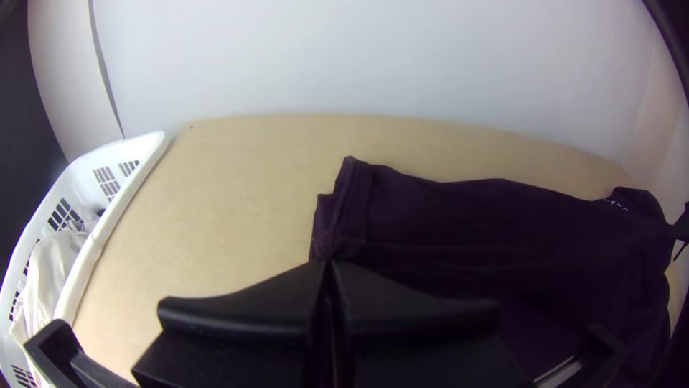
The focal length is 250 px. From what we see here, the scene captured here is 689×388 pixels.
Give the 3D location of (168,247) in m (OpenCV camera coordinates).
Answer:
(-0.151, 0.046, 0.198)

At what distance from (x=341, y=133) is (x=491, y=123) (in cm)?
37.2

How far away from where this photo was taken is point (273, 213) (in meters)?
0.228

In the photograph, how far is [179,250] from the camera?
0.196 m

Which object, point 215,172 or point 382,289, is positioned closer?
point 382,289

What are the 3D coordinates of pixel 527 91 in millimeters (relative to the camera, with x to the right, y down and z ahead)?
(444, -238, 375)

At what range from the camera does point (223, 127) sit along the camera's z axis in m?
0.355

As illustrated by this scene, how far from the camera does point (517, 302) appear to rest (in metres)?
0.153

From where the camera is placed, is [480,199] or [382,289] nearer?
[382,289]

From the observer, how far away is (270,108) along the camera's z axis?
0.479 meters

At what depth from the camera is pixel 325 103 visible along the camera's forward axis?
46.3cm

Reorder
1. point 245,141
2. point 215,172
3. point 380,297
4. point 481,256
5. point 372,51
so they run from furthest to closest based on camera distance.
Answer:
1. point 372,51
2. point 245,141
3. point 215,172
4. point 481,256
5. point 380,297

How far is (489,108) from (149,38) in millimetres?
773

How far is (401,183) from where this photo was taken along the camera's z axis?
0.823 feet

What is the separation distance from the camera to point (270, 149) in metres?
0.304

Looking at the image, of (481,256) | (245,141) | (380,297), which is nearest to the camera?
(380,297)

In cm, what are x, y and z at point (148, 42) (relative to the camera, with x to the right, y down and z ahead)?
(-41.2, -35.9, 36.9)

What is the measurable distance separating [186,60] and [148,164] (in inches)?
11.21

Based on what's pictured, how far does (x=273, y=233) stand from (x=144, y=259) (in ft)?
0.441

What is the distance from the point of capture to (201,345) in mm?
39

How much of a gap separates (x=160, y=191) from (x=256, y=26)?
33.6cm

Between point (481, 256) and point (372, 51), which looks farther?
point (372, 51)

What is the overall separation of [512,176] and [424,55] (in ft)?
0.878
